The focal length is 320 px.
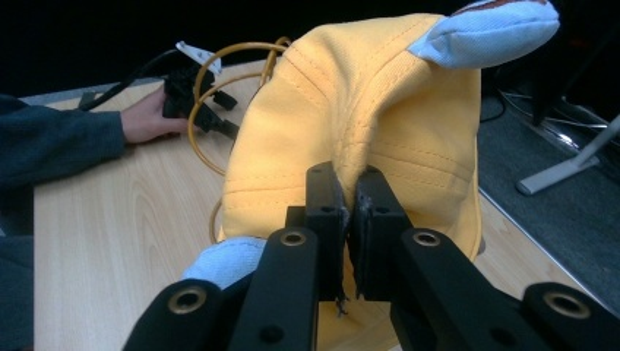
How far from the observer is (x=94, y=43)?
1.211 metres

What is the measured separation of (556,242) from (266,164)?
1467mm

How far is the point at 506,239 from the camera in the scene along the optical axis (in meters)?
0.456

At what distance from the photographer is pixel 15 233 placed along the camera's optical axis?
1.752ft

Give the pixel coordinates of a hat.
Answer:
[380, 132]

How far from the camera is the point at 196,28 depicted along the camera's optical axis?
1.302 metres

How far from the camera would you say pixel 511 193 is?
135.2 cm

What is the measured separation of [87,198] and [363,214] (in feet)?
1.590

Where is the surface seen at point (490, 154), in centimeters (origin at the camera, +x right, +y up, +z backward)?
(86.1, 9.9, -150.5)

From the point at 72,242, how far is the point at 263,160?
394mm

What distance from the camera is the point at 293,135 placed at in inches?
5.27

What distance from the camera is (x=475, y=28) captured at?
0.085 m

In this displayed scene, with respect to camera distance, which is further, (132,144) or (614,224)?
(614,224)

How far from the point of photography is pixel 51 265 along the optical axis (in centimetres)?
37.6

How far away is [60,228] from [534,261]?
63.5cm

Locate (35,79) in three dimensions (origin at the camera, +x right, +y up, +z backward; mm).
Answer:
(-1071, 373, -1235)

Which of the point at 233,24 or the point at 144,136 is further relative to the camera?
the point at 233,24

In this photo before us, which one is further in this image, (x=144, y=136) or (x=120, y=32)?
(x=120, y=32)
